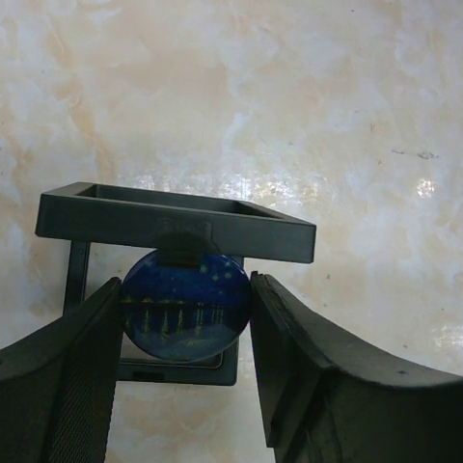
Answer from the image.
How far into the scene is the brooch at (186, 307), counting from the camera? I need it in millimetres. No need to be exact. 130 mm
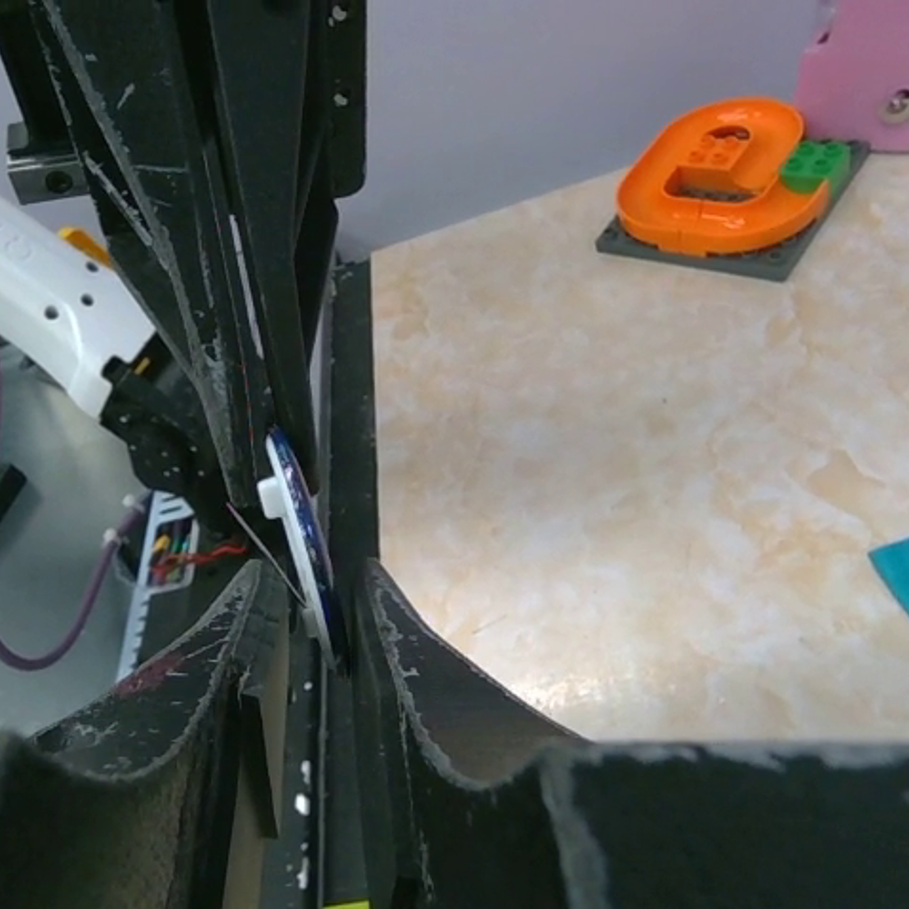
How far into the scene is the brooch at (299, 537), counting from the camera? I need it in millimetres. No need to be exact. 128 mm
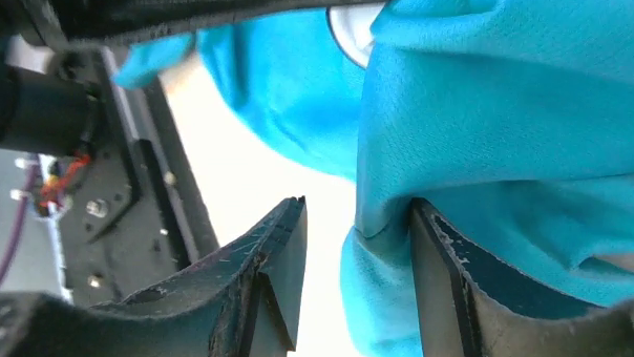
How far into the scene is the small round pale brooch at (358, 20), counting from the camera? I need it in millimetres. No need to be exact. 129 mm
